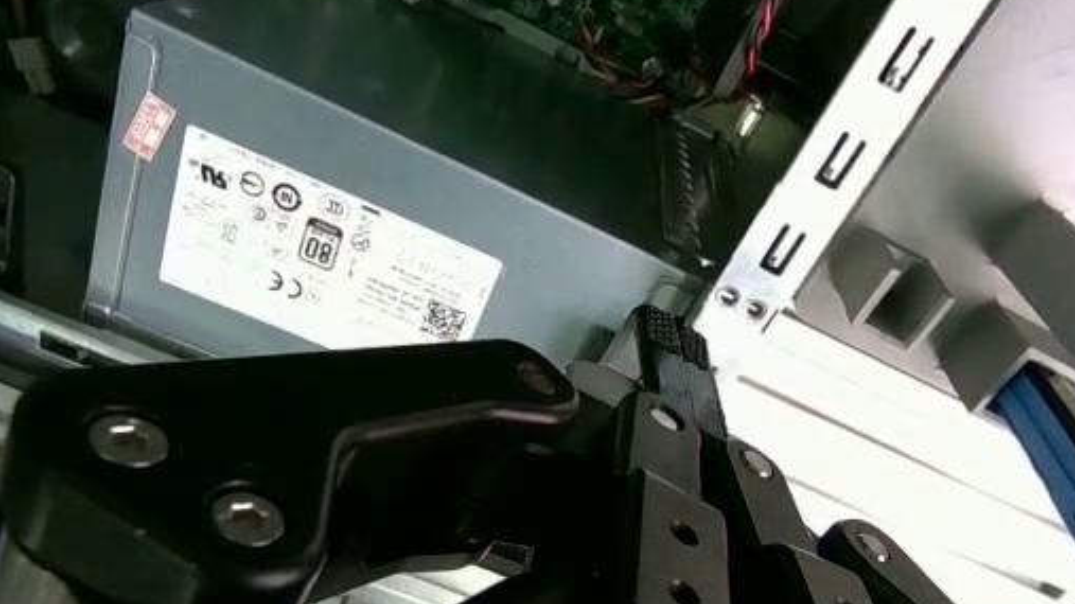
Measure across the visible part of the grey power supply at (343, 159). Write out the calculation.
Physical size: about 14.9 cm
Opposite edges: (110, 154), (661, 166)
Size in pixels = sqrt((661 - 110)^2 + (166 - 154)^2) = 551 px
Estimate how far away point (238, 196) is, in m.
0.197
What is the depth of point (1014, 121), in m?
0.327
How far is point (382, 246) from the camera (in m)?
0.203
